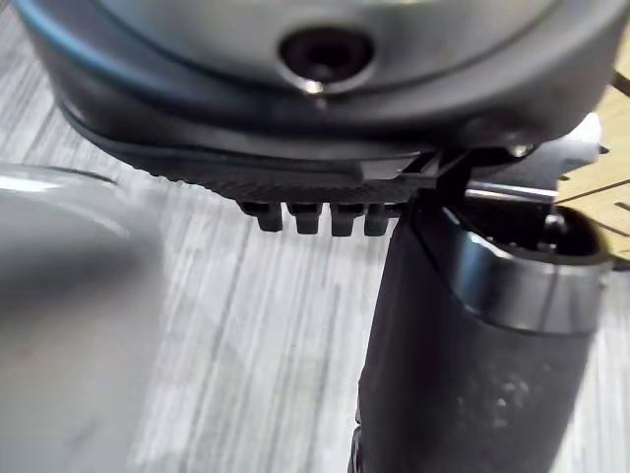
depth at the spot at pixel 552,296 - 0.046 meters.
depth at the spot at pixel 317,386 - 0.671 meters.
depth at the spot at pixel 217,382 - 0.610 meters.
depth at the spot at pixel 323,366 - 0.685 meters.
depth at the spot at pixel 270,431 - 0.626 meters.
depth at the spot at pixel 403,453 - 0.065 meters.
